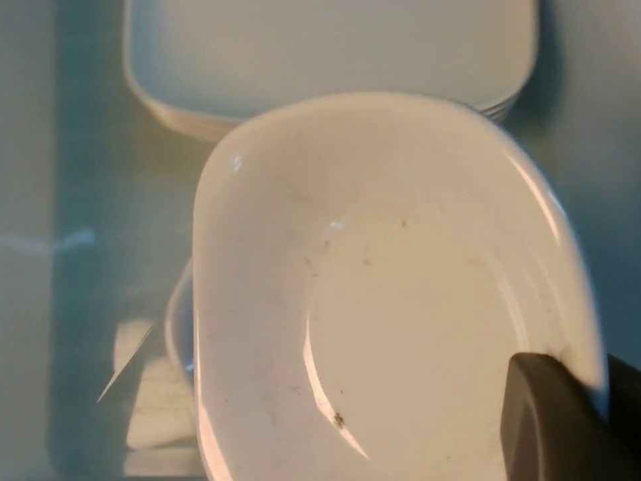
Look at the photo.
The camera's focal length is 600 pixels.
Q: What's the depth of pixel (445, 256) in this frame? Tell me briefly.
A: 0.136 m from the camera.
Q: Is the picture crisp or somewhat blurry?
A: Somewhat blurry
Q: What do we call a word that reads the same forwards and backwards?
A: A word that reads the same in both directions is called a palindrome.
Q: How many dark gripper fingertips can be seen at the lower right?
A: Two
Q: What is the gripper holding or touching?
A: The rim of a white bowl-like dish
